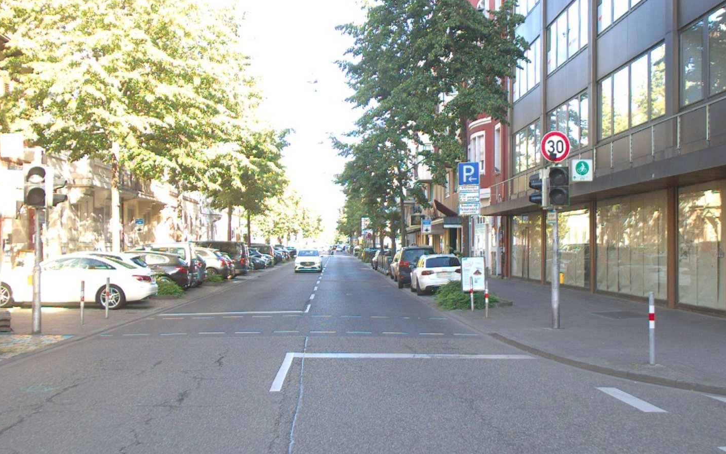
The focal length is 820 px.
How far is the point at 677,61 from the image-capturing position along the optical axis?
19.0m

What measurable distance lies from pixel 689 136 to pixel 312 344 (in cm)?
1022

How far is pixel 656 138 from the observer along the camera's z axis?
2036 cm

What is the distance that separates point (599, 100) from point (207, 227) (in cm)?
5582

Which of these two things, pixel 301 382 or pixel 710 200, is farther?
pixel 710 200

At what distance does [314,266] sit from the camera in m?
55.5

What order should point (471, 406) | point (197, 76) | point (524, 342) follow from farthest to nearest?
point (197, 76)
point (524, 342)
point (471, 406)

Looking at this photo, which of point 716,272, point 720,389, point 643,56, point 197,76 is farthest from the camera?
point 197,76

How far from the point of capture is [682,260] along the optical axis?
18.8 m

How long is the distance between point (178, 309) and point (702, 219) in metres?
14.2

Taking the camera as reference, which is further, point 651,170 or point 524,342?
point 651,170

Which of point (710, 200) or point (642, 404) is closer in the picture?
point (642, 404)

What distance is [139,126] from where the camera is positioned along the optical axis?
24340mm

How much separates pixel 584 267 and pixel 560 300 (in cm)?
293

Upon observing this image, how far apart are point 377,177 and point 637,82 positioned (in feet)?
86.4

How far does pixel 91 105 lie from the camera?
28.9 metres

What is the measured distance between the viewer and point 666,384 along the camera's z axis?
32.5 ft

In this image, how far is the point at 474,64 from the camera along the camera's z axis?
2460cm

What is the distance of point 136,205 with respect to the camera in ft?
163

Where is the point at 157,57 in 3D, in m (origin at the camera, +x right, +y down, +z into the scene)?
(-6.05, -4.77, 24.62)

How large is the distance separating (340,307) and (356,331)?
22.9 feet

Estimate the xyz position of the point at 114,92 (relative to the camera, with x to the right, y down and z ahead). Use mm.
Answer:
(-7125, -3680, 24025)

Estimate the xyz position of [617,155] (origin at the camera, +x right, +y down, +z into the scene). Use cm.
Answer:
(729, -195, 2326)
